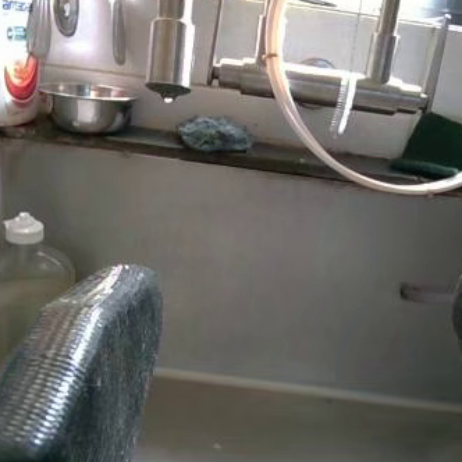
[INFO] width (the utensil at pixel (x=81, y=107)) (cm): 7.0
